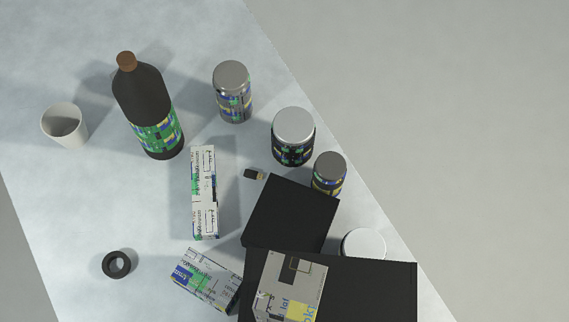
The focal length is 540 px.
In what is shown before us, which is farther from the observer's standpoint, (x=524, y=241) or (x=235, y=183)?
(x=524, y=241)

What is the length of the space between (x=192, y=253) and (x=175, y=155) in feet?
0.802

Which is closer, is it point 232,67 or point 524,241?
point 232,67

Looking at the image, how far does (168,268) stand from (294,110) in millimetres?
389

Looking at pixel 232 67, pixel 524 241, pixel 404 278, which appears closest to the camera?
pixel 404 278

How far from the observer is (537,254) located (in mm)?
2018

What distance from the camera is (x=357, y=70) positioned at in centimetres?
232.4

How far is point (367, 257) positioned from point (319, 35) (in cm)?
161.3

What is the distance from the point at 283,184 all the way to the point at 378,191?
1125 millimetres

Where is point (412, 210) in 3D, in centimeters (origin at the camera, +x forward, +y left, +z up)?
(208.0, -49.0, -19.2)

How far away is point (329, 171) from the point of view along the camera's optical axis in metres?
1.003

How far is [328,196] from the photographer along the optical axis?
3.415ft

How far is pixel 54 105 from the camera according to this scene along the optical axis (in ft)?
3.582

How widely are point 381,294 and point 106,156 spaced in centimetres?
65.3

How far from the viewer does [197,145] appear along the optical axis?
1.106m

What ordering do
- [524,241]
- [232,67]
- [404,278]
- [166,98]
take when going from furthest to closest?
[524,241]
[232,67]
[166,98]
[404,278]

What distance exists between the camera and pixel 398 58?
2.352 metres

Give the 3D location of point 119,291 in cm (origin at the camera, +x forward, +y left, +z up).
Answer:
(102.6, 31.2, -24.7)

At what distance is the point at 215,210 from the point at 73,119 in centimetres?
37.0

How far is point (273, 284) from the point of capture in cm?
60.7

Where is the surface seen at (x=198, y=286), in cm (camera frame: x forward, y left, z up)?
(95.3, 15.2, -22.1)

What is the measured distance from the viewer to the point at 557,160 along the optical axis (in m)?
2.169
